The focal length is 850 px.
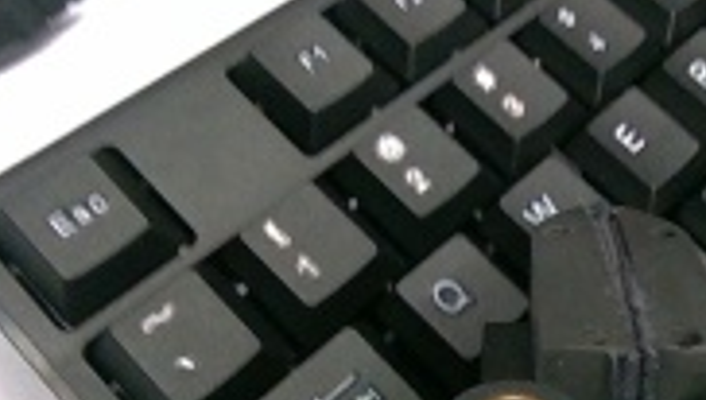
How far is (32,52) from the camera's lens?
0.15 meters

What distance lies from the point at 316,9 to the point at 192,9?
3.4 cm

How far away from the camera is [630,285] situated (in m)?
0.08

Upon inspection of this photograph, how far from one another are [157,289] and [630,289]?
6.0 centimetres

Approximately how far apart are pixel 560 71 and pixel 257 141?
4.8 centimetres

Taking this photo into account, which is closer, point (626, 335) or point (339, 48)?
point (626, 335)

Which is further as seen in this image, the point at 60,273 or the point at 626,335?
the point at 60,273

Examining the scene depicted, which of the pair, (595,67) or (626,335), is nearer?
(626,335)

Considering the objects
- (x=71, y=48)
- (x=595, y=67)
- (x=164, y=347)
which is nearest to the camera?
(x=164, y=347)

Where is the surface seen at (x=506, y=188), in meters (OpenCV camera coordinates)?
(0.022, -0.002, 0.120)

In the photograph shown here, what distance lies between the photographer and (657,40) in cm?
13.5

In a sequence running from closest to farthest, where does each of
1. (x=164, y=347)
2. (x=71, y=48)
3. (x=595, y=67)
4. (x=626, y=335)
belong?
(x=626, y=335) < (x=164, y=347) < (x=595, y=67) < (x=71, y=48)

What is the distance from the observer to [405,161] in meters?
0.12

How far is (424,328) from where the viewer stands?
10.8cm

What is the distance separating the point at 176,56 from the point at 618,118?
0.08m

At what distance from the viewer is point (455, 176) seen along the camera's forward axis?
11.8cm

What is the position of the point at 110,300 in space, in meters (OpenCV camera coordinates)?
(-0.030, 0.013, 0.114)

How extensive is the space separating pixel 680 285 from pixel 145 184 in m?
0.07

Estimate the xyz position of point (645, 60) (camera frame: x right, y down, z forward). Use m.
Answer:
(0.047, -0.023, 0.131)

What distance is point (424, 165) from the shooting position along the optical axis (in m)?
0.12

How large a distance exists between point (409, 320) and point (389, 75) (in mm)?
40

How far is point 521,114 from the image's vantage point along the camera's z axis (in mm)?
123

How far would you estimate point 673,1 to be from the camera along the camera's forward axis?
13.4cm
